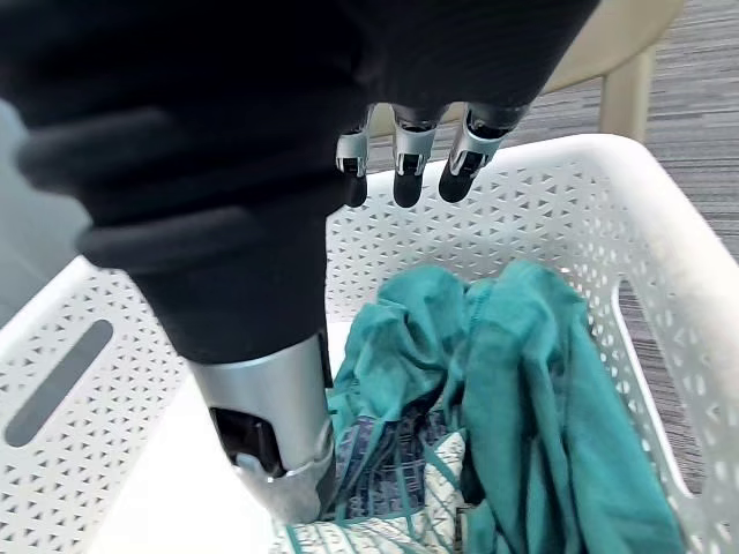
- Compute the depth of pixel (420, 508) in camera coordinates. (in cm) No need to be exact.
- 16 centimetres
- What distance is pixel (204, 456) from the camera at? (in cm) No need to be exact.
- 29 centimetres
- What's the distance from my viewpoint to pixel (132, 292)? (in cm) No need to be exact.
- 28 centimetres
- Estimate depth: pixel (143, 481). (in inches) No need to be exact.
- 11 inches
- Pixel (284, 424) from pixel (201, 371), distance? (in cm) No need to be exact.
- 2 centimetres
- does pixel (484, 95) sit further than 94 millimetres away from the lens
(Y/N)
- N
